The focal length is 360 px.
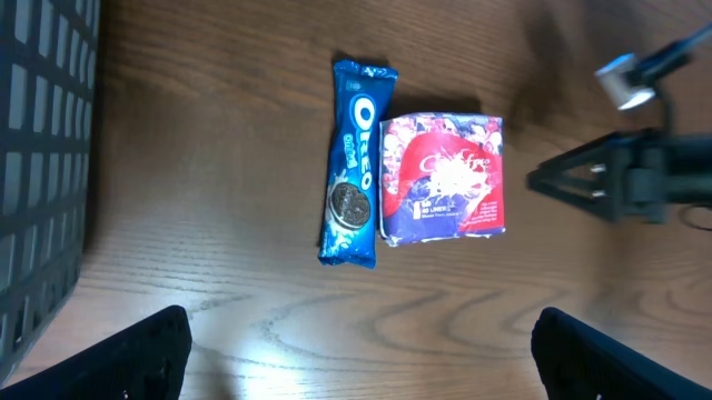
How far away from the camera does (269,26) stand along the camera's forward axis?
0.331 metres

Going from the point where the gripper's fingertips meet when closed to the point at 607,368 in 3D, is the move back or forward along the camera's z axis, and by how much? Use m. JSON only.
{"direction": "back", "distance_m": 0.027}

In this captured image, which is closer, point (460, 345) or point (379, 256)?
point (379, 256)

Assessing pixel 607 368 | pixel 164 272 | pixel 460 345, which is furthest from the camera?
pixel 460 345

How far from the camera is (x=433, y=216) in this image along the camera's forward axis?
0.343 meters

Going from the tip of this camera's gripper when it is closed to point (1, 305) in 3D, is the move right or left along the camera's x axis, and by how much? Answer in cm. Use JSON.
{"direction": "left", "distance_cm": 16.3}

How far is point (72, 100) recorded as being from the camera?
239mm

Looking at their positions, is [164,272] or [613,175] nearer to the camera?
[613,175]

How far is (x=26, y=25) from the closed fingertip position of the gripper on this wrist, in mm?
203

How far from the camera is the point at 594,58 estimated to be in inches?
18.27

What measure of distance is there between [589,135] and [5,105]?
560 millimetres

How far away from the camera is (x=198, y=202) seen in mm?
326

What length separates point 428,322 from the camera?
421mm

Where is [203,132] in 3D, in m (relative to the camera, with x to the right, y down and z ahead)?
(-0.139, -0.061, 0.321)

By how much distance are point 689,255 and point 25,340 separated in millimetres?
803

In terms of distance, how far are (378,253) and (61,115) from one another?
28.8 cm

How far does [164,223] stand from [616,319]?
2.014ft

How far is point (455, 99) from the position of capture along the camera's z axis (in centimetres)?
40.3

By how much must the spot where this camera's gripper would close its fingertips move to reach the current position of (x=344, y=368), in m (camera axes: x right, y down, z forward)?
(-0.015, 0.148, 0.295)

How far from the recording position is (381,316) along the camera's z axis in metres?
0.399

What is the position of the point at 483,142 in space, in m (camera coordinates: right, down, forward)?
(0.121, -0.057, 0.351)

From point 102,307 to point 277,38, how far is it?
11.20 inches

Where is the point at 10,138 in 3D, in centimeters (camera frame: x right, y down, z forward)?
(-15.6, -2.8, 16.0)

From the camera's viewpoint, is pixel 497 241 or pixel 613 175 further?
pixel 497 241

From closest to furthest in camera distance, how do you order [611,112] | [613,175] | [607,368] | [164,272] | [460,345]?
[607,368] < [613,175] < [164,272] < [460,345] < [611,112]

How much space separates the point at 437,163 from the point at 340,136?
0.094 meters

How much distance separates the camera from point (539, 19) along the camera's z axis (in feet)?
1.410
